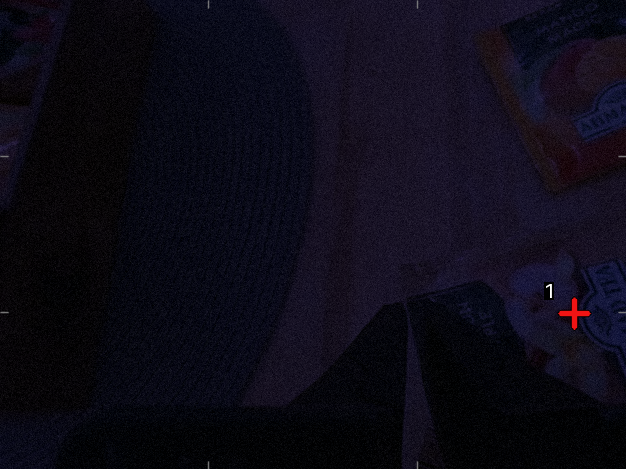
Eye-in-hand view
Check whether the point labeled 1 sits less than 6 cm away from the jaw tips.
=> Yes
